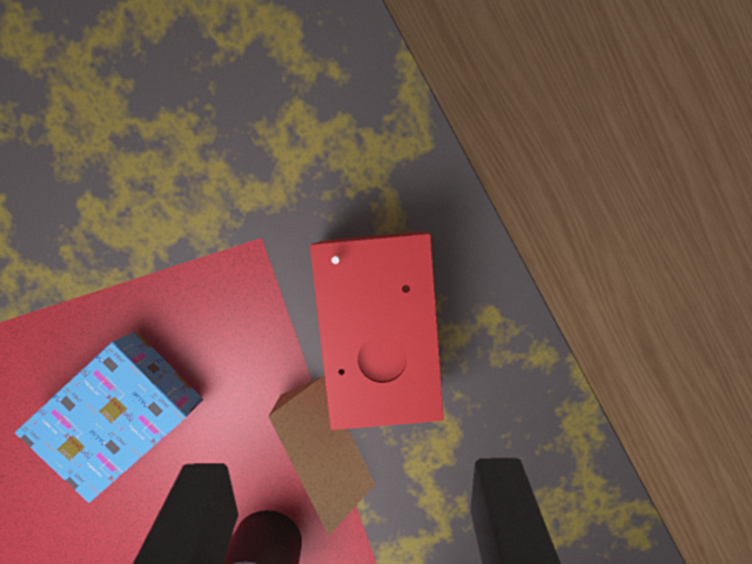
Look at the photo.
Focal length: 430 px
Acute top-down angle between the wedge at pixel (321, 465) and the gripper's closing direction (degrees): 67
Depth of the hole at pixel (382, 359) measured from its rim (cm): 0.5
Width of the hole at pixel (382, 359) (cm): 3.8
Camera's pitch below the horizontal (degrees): 82
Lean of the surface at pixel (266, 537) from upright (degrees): 2
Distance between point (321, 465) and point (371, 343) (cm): 13.3
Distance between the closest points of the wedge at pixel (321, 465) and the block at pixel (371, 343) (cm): 0.4
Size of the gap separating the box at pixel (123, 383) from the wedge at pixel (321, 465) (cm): 7.3
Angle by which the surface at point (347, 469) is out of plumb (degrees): 44
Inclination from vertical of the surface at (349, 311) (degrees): 90
